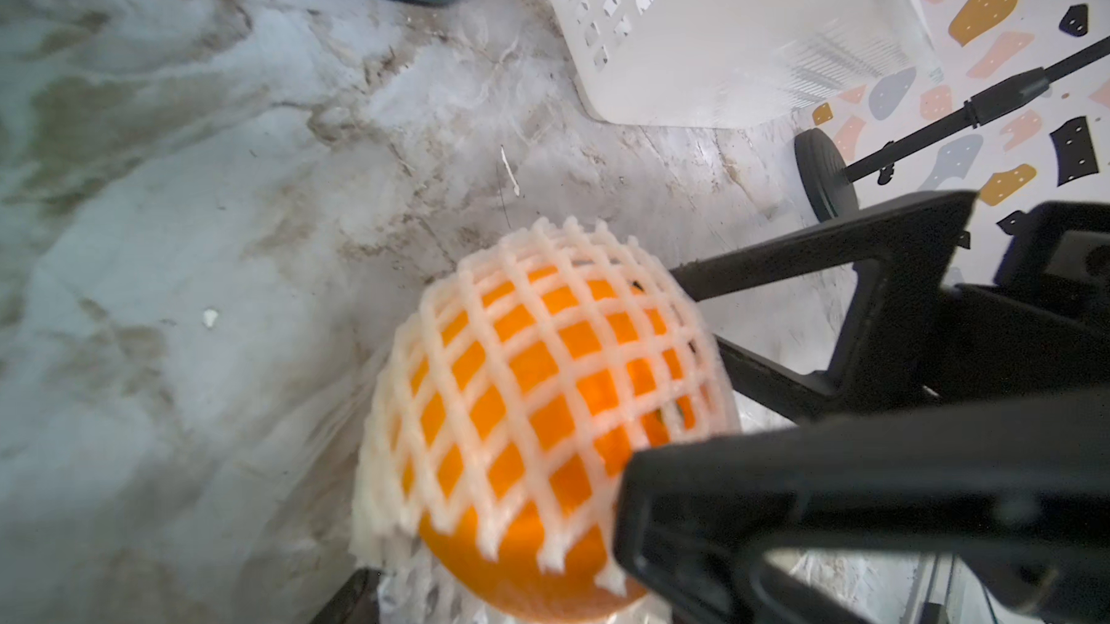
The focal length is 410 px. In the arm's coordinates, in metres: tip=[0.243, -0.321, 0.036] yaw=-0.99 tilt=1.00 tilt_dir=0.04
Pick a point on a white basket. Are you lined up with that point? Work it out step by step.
White basket: at (694, 46)
Spot straight below the gripper: (471, 575)
Error right in the image ~ 0.047 m
Error up in the image ~ 0.159 m
Image right, in the arm's axes = (cos(yaw), sin(yaw)) = (cos(-0.99), sin(-0.99)) = (0.549, -0.836)
Image up, in the arm's axes = (-sin(yaw), cos(yaw)) = (0.836, 0.549)
Move = error right * image right + error up * image up = 0.047 * (0.549, -0.836) + 0.159 * (0.836, 0.549) = (0.159, 0.048) m
Target = tip + move = (0.243, -0.321) + (0.159, 0.048) = (0.402, -0.273) m
Length of the move = sqrt(0.159**2 + 0.048**2) = 0.166 m
Lined up (within 0.02 m)? 0.166 >= 0.02, so no
